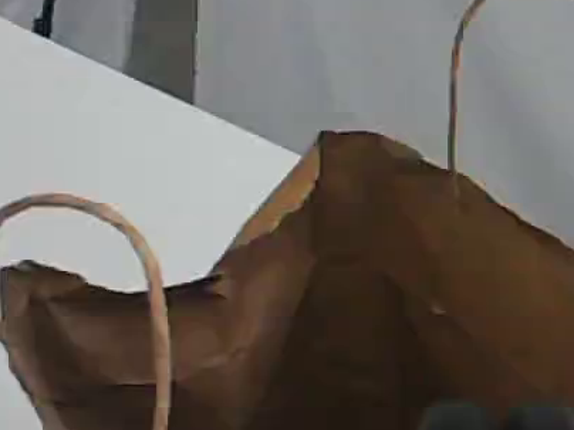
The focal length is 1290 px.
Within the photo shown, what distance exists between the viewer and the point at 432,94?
160.5 cm

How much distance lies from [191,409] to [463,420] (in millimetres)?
419

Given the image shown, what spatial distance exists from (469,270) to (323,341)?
0.097 meters

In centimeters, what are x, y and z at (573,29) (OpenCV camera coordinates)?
(31.9, -21.0, 142.9)

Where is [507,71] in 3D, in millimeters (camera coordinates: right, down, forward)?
(260, -171, 1519)

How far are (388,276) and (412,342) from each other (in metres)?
0.030

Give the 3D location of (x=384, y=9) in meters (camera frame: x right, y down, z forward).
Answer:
(0.118, -0.254, 1.597)

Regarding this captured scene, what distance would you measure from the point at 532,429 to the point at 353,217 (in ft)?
1.412

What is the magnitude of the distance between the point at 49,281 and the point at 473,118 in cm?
117.8

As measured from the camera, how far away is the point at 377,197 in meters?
0.529

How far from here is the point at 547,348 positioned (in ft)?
1.559

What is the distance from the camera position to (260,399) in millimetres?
551

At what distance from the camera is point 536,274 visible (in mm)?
470

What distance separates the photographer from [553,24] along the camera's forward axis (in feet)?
4.748

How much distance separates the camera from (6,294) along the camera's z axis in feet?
1.512

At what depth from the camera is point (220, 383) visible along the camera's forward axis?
52.3 cm

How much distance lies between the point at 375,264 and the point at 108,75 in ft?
1.945

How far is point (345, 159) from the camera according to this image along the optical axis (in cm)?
52.5
